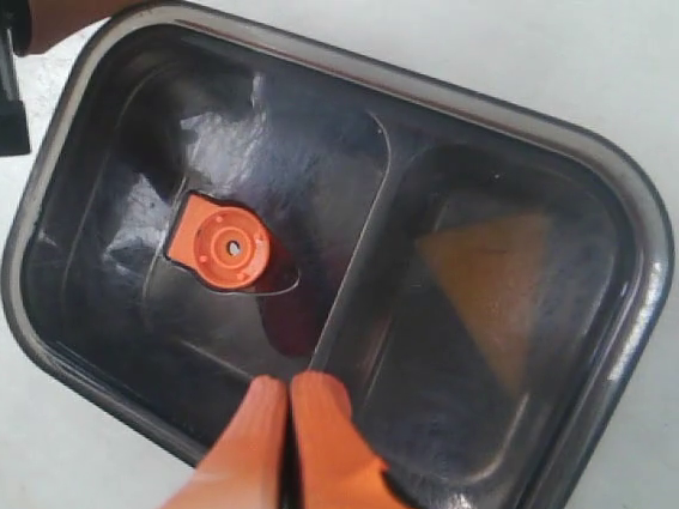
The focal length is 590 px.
**Question:** Would a 3 cm slot accommodate the valve widthwise? Format: JSON
**Answer:** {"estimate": false}

**Question:** Report the point-to-point distance between the lid located at (308, 216) and the sausage located at (293, 325). (in cm) Format: JSON
**Answer:** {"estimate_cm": 5.2}

**Question:** How far into the scene is the lid, counting from the camera (cm)? Format: JSON
**Answer:** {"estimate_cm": 28.0}

**Question:** The valve located at (222, 243) and the cheese located at (499, 282): distance (cm)? Format: JSON
**Answer:** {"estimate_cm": 11.4}

